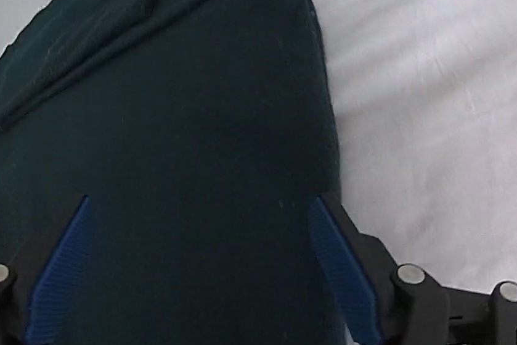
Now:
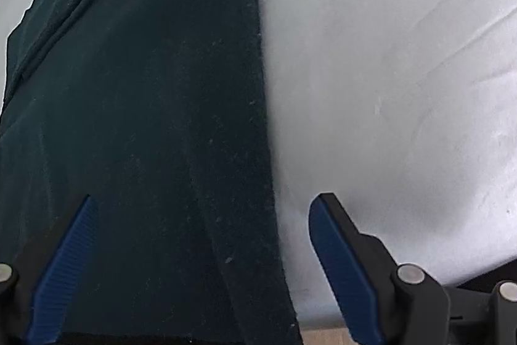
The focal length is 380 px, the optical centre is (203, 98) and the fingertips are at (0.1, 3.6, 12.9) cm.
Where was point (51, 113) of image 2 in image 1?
[35, 185]
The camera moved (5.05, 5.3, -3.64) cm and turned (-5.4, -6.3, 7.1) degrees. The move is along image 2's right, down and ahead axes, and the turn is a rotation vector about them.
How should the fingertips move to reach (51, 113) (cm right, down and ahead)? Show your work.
In image 1: (35, 185)
Lens distortion: too large to triangulate
Depth ≈ 34.7 cm
Right of the camera ≈ -14.7 cm
Down from the camera ≈ 1.4 cm
From the fingertips = (right, down, depth) - fingertips = (-14.7, 1.4, 34.7) - (0.1, 3.6, 12.9) = (-14.8, -2.2, 21.8) cm
Between the fingers? no
